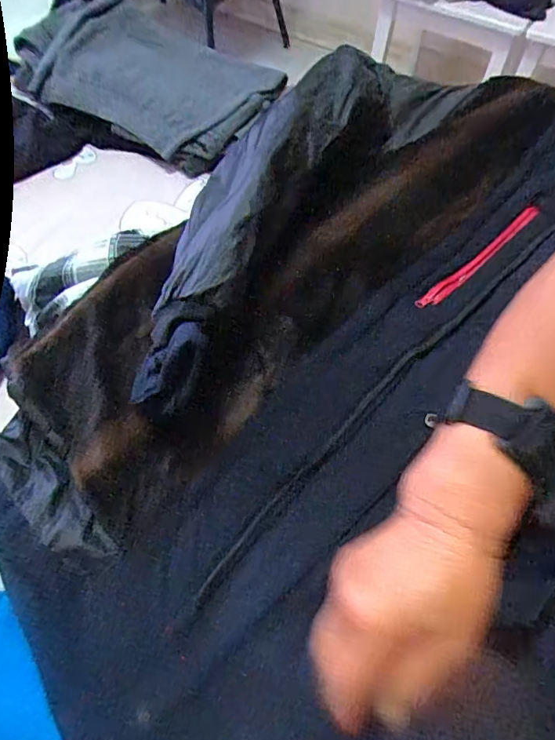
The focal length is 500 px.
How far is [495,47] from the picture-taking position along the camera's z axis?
165.8 cm

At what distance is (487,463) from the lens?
0.264 metres

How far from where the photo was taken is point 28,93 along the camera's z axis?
0.955 m

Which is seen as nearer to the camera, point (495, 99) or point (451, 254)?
point (451, 254)

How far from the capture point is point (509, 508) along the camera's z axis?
25.8cm

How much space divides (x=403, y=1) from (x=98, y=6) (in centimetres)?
109.6

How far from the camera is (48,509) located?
456mm

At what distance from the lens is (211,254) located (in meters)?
0.400

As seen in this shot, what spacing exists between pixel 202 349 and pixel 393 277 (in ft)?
0.647

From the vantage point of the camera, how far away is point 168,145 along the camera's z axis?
86.4 centimetres

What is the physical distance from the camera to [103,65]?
0.925 m

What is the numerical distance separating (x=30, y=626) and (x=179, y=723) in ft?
0.496

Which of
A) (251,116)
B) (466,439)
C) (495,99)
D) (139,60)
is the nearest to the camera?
(466,439)

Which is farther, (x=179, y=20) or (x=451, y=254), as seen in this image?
(x=179, y=20)

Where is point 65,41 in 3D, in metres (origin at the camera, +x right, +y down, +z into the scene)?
(-0.392, -0.606, 0.941)

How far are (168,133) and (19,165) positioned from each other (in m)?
0.263

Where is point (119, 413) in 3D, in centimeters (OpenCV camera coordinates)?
(-14.5, 4.0, 46.3)

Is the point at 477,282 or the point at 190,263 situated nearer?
the point at 190,263

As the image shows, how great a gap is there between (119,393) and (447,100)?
0.491 meters

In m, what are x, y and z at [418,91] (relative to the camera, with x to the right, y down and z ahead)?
(0.168, -0.330, 0.594)

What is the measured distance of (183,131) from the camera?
87.0cm

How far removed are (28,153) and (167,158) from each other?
9.78 inches

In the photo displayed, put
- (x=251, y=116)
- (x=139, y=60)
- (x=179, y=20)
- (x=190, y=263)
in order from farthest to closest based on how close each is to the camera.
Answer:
(x=179, y=20)
(x=139, y=60)
(x=251, y=116)
(x=190, y=263)
